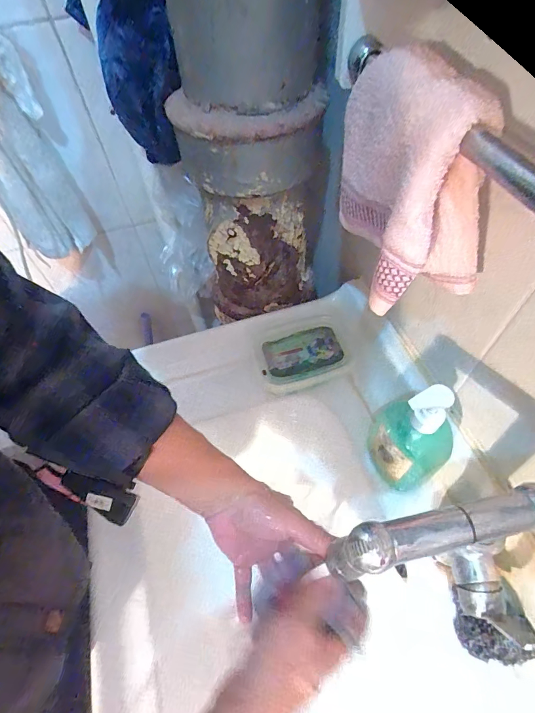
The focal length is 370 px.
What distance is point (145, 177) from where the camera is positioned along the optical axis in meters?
0.593

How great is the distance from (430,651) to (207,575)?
0.282 metres

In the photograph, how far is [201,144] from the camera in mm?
424

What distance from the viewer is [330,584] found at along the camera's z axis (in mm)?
354

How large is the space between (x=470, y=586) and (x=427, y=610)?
4.75 inches

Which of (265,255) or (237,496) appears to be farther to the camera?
(265,255)

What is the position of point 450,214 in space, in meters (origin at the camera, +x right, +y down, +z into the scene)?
(0.142, -0.110, 0.288)

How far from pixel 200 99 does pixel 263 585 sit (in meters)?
0.540

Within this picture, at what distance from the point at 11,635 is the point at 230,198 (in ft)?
1.528

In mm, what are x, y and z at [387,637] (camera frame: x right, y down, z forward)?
(154, 360, 476)

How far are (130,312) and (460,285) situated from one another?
71.0 centimetres

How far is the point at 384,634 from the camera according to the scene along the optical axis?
47.8 centimetres

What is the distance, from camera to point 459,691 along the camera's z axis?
412 millimetres

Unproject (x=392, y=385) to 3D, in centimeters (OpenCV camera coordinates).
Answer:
(17.6, 4.0, 52.4)

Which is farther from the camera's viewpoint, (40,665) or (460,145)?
(40,665)

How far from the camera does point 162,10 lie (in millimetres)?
425

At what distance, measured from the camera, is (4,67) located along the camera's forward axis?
0.450 m

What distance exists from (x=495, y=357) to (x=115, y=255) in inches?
26.67

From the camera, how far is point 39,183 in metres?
0.552

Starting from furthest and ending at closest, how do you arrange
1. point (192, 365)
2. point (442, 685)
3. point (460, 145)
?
point (192, 365)
point (442, 685)
point (460, 145)

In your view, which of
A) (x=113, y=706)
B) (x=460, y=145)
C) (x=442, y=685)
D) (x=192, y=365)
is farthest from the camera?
(x=192, y=365)

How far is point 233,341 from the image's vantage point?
59.2 centimetres

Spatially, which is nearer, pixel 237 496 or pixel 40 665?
pixel 40 665
